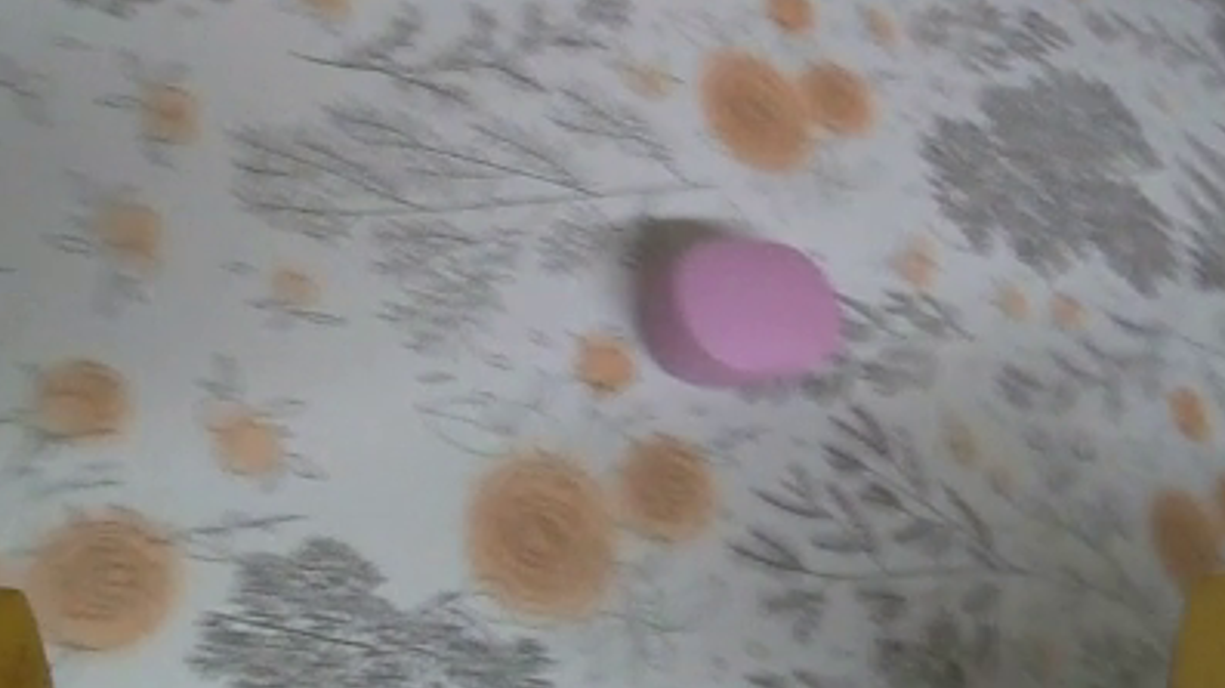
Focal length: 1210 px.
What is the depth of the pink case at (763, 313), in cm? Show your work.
Real size ~ 6.0 cm
Opposite edges: (640, 313), (837, 313)
Apparent size = 837 - 640 = 197 px
Distance from the camera = focal length * real size / apparent size = 1210 * 6.0 / 197 = 36.9 cm
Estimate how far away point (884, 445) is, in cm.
37.8
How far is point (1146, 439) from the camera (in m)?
0.443
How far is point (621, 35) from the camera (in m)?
0.400
